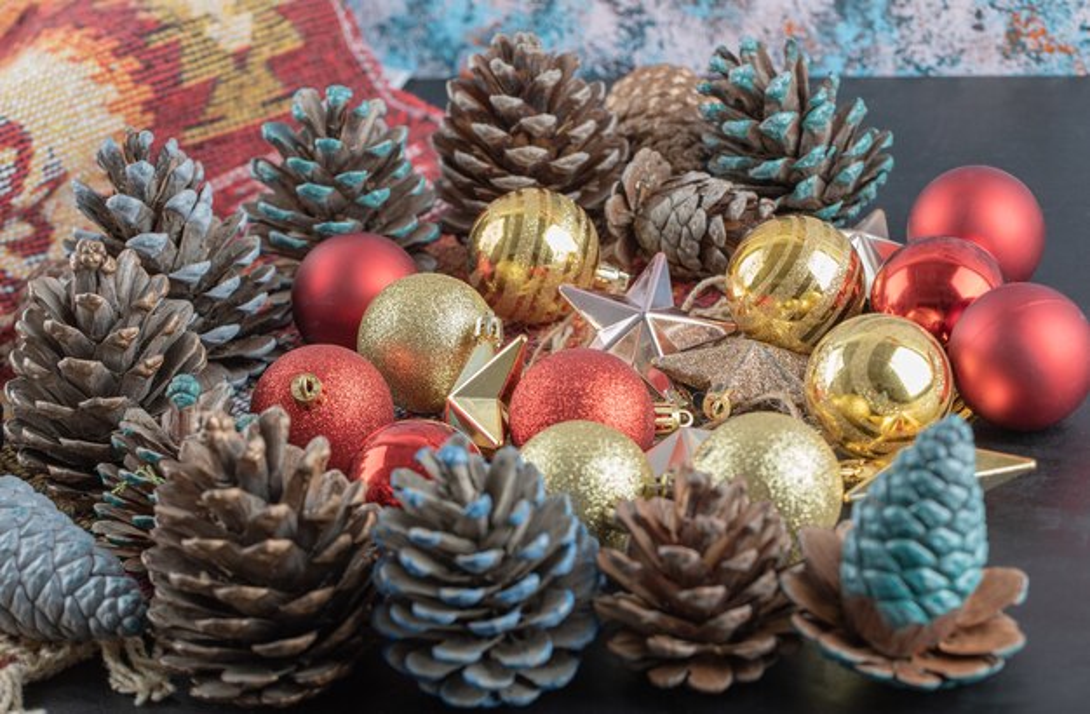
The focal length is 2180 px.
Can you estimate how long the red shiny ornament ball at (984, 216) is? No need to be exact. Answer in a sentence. Along its longest axis, the red shiny ornament ball at (984, 216) measures 0.06 metres.
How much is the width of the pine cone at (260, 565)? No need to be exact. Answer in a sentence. From the image, the width of the pine cone at (260, 565) is estimated at 0.08 metres.
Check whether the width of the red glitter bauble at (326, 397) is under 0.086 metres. yes
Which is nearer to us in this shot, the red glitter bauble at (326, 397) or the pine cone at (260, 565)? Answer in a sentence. Measured from the camera, the closer of the red glitter bauble at (326, 397) and the pine cone at (260, 565) is the pine cone.
